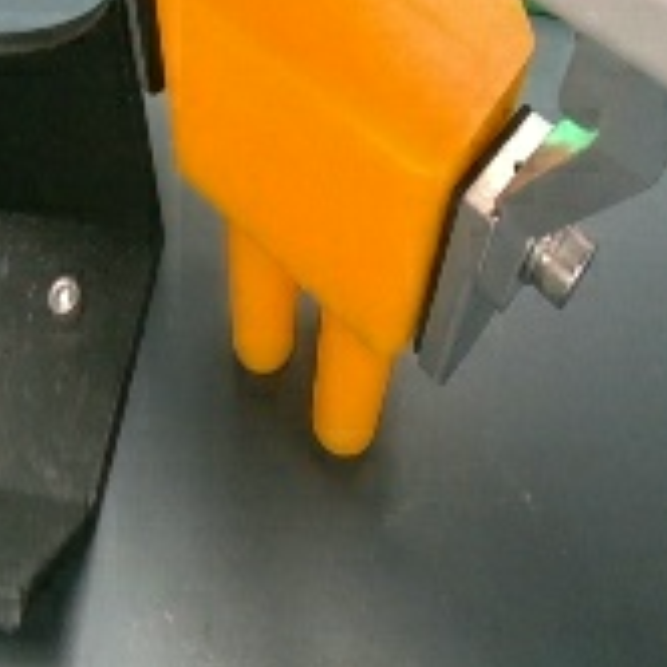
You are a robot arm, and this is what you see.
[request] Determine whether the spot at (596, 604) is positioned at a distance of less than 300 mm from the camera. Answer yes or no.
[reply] yes
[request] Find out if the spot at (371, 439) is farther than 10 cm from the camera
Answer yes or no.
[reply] yes
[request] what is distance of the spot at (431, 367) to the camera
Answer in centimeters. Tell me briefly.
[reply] The spot at (431, 367) has a depth from the camera of 13.5 cm.
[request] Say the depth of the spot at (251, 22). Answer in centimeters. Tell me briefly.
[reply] Relative to the camera, the spot at (251, 22) sits at a depth of 10.5 cm.
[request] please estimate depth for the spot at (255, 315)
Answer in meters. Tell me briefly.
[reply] The camera sees the spot at (255, 315) at a depth of 0.179 m.
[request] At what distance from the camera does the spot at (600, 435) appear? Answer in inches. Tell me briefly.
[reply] The spot at (600, 435) has a depth from the camera of 7.6 in.
